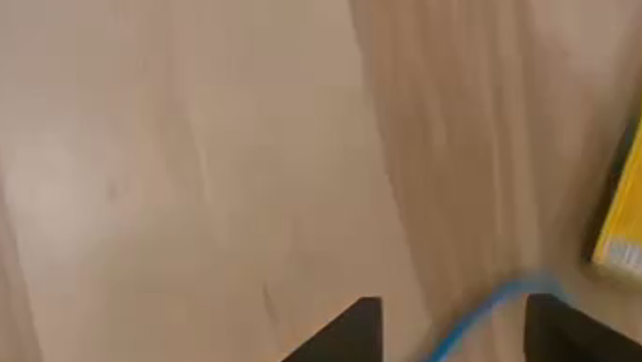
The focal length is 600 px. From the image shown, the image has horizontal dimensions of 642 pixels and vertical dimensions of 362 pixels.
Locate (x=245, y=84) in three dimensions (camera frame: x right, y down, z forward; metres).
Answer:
(-0.017, -0.023, 0.149)

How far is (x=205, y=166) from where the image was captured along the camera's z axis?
148 mm

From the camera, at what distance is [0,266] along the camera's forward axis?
0.144 m

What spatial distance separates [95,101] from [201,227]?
37 mm

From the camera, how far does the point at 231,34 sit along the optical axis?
14.8 centimetres

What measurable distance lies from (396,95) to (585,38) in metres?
0.055

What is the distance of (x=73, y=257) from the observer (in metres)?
0.145

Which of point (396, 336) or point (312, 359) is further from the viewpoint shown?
point (396, 336)

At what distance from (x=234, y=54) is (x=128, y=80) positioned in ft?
0.081

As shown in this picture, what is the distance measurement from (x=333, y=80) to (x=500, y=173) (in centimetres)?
4.9

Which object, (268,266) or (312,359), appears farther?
(268,266)

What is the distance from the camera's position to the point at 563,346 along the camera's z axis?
3.21 inches

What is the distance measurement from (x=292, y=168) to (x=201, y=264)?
0.032 meters

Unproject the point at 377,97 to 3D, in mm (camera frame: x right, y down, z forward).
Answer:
(15, -21, 151)

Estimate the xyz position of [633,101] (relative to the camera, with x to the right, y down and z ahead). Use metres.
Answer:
(0.086, -0.022, 0.156)

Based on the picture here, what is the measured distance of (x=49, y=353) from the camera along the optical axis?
0.145 meters

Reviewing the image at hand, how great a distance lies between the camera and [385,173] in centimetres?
15.1

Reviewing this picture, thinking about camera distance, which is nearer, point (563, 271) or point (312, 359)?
point (312, 359)

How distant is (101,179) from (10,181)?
0.019m

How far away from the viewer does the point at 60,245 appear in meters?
0.145

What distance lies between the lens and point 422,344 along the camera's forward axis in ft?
0.498
